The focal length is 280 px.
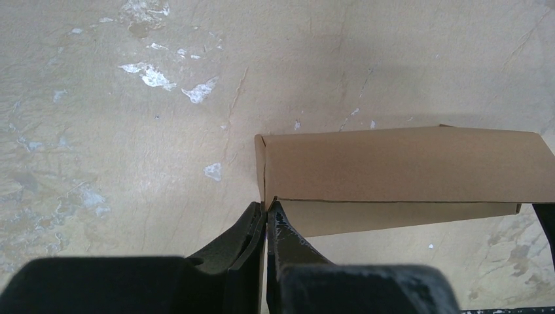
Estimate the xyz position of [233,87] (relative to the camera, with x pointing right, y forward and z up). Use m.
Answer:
(-0.040, 0.233, 0.060)

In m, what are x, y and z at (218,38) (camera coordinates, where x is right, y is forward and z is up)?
(-0.049, 0.221, 0.095)

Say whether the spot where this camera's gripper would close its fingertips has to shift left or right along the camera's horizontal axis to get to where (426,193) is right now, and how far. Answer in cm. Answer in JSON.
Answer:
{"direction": "right", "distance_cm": 8.9}

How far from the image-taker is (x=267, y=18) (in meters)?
0.221

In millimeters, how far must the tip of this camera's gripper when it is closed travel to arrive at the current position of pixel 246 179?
115

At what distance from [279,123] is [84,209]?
7.48 inches

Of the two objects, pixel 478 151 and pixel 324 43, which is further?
pixel 324 43

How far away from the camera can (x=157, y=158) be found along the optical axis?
0.797ft

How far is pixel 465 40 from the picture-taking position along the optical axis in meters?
0.247

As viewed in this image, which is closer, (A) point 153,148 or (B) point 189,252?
(A) point 153,148

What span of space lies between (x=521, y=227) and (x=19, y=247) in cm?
52.2

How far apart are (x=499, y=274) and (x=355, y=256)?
0.196m

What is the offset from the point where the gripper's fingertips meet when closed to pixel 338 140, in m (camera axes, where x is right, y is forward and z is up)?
(0.045, 0.038, 0.038)

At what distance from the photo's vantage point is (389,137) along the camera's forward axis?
7.42 inches

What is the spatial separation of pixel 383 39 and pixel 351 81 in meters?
0.044

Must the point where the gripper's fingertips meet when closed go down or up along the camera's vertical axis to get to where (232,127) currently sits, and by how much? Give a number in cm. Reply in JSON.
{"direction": "up", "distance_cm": 5.3}

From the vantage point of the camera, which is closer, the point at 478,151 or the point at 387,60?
the point at 478,151

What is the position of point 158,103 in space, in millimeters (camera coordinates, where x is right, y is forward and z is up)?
(-101, 229, 46)

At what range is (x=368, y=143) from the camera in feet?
0.599

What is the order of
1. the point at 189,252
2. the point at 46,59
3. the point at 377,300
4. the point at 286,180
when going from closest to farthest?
the point at 377,300 < the point at 286,180 < the point at 46,59 < the point at 189,252

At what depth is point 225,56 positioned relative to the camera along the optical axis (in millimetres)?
225

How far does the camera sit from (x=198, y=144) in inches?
9.61

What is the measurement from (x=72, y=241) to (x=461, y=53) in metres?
0.393

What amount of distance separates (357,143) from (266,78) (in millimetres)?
99

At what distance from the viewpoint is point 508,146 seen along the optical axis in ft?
0.578

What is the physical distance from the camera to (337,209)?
0.191 metres

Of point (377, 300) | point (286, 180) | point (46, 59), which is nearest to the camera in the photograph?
point (377, 300)
